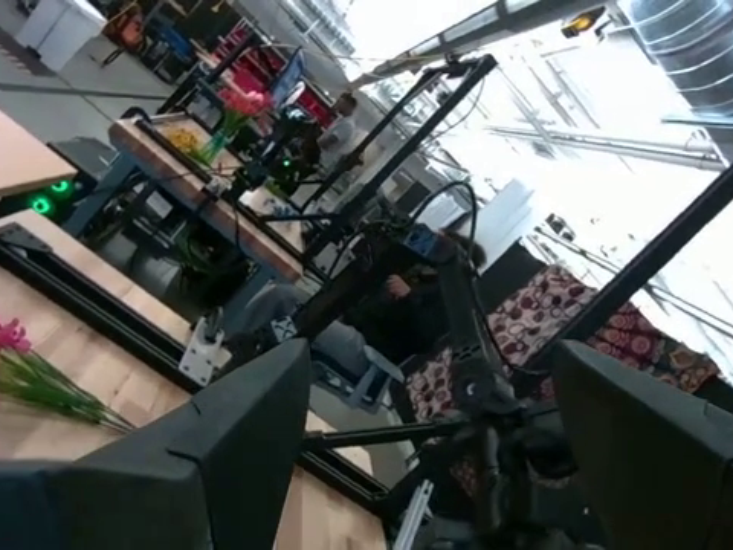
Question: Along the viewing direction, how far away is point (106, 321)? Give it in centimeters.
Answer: From the lens, point (106, 321) is about 71.4 centimeters away.

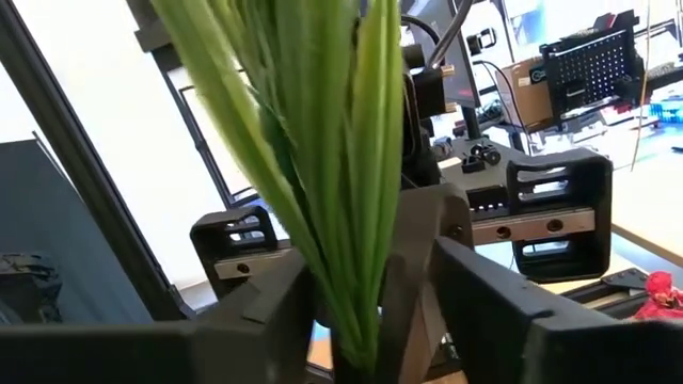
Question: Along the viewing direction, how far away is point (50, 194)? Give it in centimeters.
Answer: From the lens, point (50, 194) is about 214.2 centimeters away.

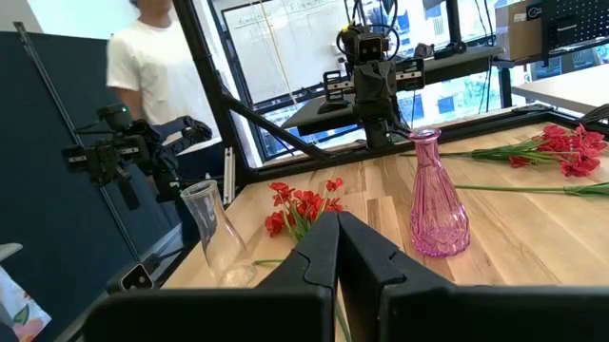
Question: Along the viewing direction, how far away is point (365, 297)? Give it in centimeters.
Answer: From the lens, point (365, 297) is about 7.0 centimeters away.

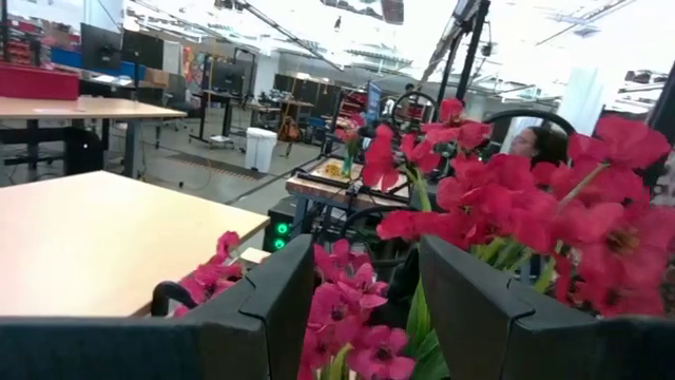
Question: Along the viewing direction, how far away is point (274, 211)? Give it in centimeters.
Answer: From the lens, point (274, 211) is about 229.6 centimeters away.

